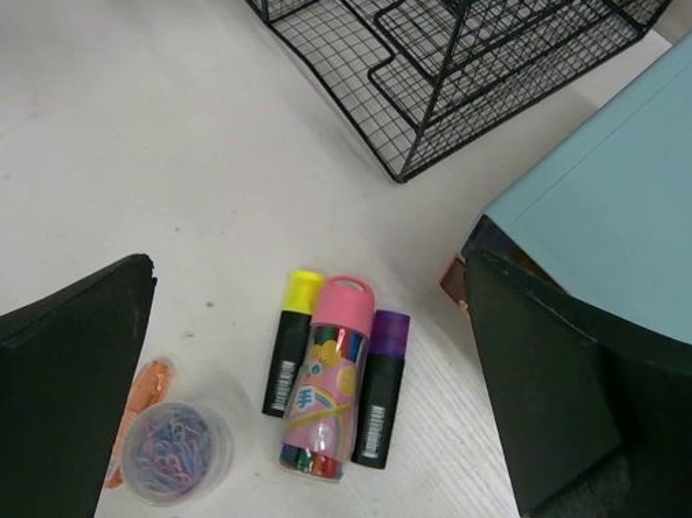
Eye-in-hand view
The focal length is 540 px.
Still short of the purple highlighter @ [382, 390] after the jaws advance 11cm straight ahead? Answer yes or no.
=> no
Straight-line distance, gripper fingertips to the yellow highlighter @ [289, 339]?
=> 25.5cm
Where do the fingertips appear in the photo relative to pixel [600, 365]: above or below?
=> above
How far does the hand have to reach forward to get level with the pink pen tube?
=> 5.3cm
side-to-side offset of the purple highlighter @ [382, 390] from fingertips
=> 4.3cm right
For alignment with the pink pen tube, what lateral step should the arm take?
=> 0.6cm right
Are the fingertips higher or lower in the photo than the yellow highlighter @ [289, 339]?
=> higher
